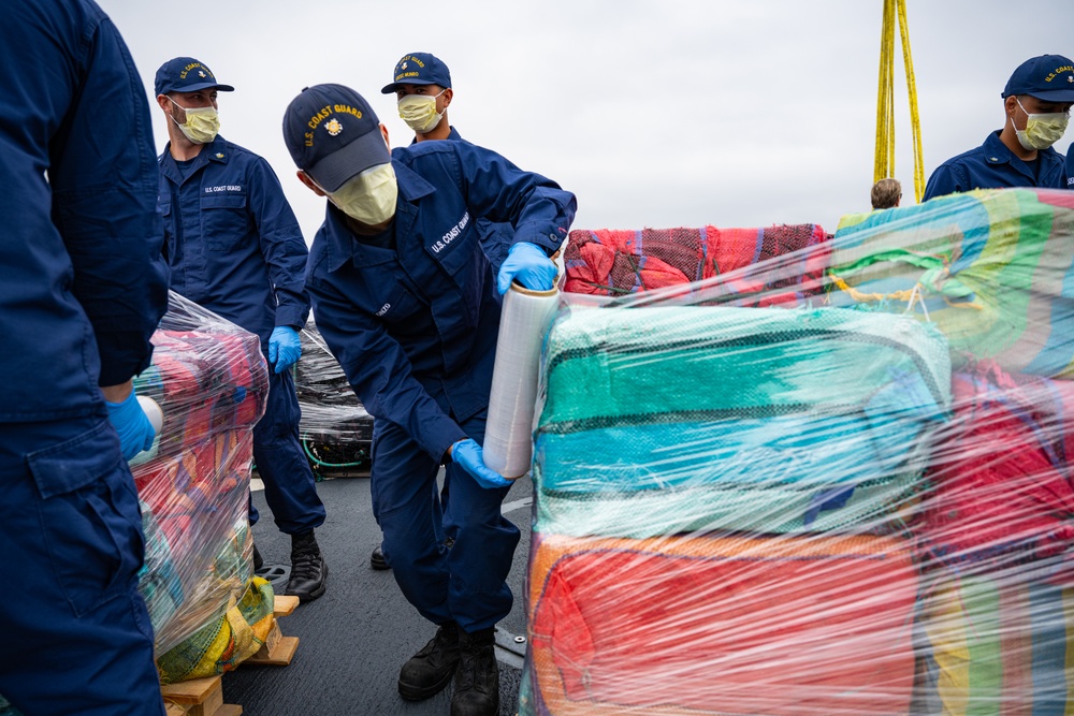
- Tell me the distance between the camera and the navy blue trousers @ [426, 526]. Report lengths in m.
- 2.32 metres
- what's the real distance the navy blue ball cap @ [333, 134] to the teal wrapped bundle @ [734, 419]
Report lengths in m.
- 1.24 metres
- How much greater is the camera distance to the navy blue ball cap @ [333, 134] than to the roll of clear plastic wrap @ [516, 380] in m?
- 0.35 metres
- Need to know the nearer one: the black work boot @ [431, 666] or the teal wrapped bundle @ [734, 419].
- the teal wrapped bundle
- Which has more distance from the camera: point [264, 203] or point [511, 337]?
- point [264, 203]
- Tell me the distance between the black work boot @ [431, 666] and the navy blue trousers @ [426, 526]. Report lengths in m.
- 0.41 metres
